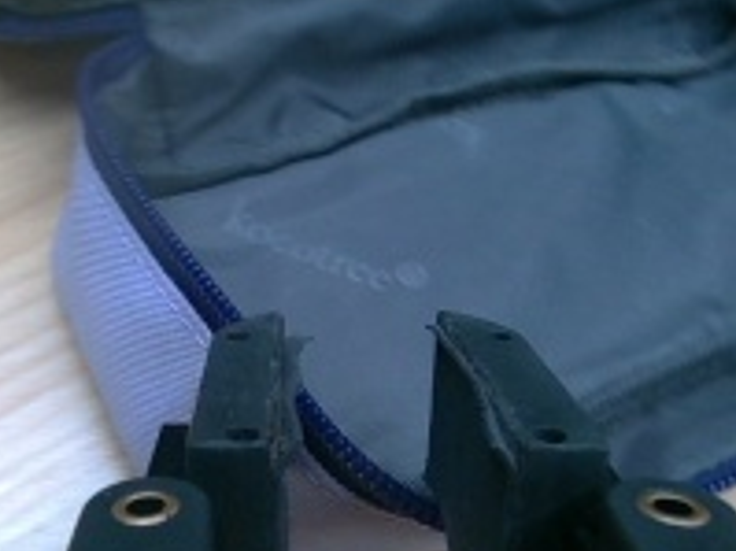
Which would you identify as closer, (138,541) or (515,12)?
(138,541)

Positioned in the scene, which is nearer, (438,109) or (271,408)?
(271,408)

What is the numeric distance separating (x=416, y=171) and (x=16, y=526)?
0.392ft

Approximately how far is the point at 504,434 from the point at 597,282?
11.0cm

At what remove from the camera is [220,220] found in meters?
0.179

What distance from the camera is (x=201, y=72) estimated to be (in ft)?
0.624

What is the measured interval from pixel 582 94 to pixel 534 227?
0.177 ft

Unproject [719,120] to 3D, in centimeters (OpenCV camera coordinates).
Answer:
(9.2, -4.1, 22.7)

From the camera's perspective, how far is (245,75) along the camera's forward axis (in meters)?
0.196

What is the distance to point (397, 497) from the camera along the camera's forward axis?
96 mm

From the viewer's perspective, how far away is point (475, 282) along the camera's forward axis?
17.7cm

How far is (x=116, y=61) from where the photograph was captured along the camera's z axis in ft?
0.607

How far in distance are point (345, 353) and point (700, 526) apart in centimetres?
9.7

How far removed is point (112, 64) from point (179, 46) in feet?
0.053

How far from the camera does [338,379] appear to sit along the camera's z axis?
15.4cm

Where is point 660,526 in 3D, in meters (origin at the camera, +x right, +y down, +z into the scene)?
(0.024, 0.021, 0.069)

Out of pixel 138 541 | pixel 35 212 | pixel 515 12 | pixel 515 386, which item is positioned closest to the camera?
pixel 138 541

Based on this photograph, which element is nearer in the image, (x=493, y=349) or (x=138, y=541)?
(x=138, y=541)

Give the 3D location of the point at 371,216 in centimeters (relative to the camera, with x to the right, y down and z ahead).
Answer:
(0.0, -1.3, 18.6)

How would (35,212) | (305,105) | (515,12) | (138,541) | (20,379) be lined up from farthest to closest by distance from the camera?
(515,12), (305,105), (35,212), (20,379), (138,541)

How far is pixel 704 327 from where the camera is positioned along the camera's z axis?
0.177m

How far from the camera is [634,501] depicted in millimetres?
72

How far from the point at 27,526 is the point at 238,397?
0.248 feet
